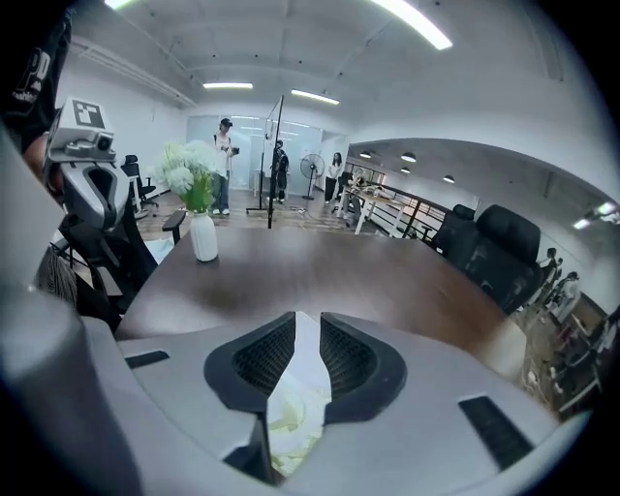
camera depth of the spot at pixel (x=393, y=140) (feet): 9
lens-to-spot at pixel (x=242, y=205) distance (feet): 10
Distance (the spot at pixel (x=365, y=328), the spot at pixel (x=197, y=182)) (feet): 1
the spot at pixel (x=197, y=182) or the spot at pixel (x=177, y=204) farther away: spot at pixel (x=177, y=204)
